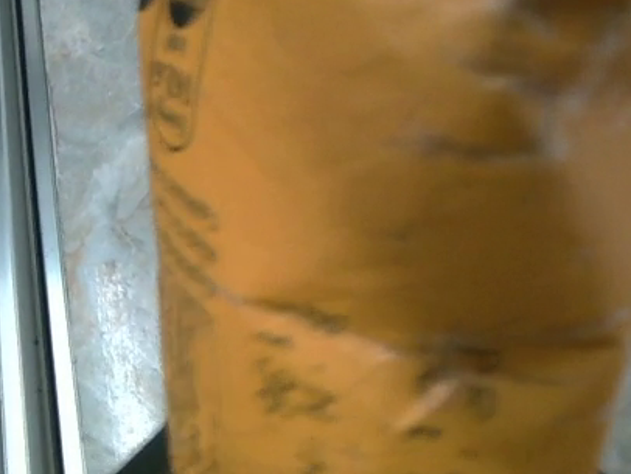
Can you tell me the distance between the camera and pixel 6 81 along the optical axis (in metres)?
0.349

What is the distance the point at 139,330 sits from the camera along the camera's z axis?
287 millimetres

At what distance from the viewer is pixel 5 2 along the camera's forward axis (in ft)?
1.228

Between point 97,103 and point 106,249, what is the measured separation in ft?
0.289

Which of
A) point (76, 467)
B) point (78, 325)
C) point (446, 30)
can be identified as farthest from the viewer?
point (78, 325)

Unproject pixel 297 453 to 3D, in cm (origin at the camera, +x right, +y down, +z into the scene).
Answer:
(-0.2, 1.9, 5.5)

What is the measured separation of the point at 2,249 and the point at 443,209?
0.312m

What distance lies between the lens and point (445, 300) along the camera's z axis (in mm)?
49

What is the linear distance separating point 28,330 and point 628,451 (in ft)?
0.886

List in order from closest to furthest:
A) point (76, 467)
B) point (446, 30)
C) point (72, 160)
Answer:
point (446, 30) < point (76, 467) < point (72, 160)

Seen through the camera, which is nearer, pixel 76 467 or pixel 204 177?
pixel 204 177

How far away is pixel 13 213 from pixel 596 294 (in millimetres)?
321

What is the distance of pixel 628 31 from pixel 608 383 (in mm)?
31

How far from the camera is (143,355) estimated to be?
0.928ft

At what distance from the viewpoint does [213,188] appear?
53 mm

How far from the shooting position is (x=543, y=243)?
1.87 inches

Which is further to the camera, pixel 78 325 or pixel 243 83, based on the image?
pixel 78 325

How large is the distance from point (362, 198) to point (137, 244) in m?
0.271

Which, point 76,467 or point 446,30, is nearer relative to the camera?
point 446,30

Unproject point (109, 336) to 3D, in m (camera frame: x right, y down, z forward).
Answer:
(-0.095, 0.045, 0.288)

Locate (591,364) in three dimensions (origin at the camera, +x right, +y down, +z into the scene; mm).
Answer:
(24, 11, 53)

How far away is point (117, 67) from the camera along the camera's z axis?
34.3cm

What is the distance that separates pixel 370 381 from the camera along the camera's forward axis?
51mm
